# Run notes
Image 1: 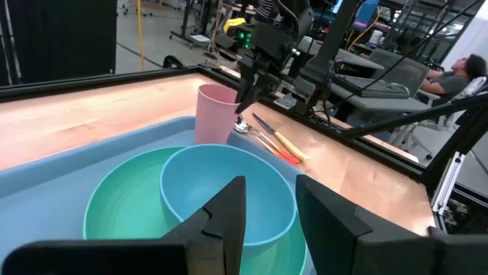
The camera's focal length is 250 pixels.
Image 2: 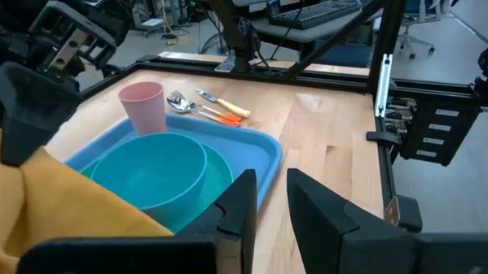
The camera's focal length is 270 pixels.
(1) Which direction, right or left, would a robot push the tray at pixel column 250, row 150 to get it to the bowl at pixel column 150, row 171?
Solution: left
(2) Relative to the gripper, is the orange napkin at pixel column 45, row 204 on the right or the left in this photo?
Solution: left
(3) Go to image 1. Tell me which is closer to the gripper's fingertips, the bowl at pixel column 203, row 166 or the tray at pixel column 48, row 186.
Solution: bowl
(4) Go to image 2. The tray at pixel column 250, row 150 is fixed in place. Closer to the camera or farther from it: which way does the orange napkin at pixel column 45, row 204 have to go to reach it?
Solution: farther
